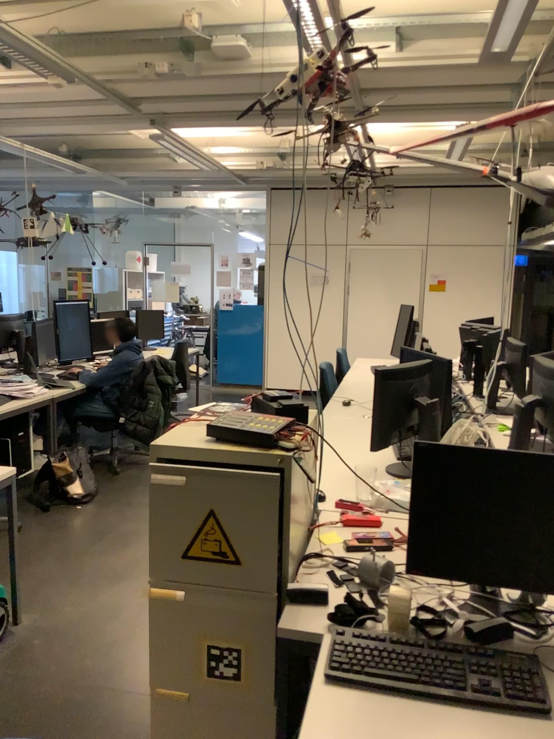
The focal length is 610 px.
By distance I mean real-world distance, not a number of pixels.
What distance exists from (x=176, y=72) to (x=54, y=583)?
3130 mm

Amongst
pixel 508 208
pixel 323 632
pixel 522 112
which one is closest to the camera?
pixel 323 632

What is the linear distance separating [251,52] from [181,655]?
3.38 metres

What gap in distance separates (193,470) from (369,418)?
112 centimetres

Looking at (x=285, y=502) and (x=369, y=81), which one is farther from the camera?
(x=369, y=81)

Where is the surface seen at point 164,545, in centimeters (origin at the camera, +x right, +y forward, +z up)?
(-31, 169, -51)

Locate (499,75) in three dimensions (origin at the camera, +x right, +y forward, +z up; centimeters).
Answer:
(132, 360, 169)

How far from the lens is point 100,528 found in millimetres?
3828

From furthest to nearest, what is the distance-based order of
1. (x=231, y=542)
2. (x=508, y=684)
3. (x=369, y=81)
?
(x=369, y=81), (x=231, y=542), (x=508, y=684)

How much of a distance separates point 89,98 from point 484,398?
3409 millimetres

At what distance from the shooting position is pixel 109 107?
4.47 meters

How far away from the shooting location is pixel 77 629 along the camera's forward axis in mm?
2719

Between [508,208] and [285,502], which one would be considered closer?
[285,502]

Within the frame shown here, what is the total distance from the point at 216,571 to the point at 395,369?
1.33 metres

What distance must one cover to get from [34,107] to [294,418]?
143 inches

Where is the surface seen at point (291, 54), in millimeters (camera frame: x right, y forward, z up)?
(94, 3680, 1843)

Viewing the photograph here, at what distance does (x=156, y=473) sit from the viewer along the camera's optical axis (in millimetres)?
1700

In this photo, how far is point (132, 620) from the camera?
2.79 metres

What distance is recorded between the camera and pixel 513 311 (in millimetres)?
3756

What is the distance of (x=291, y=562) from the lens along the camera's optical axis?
1809 millimetres

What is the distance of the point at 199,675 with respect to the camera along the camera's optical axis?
174cm

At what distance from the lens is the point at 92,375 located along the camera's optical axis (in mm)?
4867

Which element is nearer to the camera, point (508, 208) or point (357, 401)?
point (357, 401)
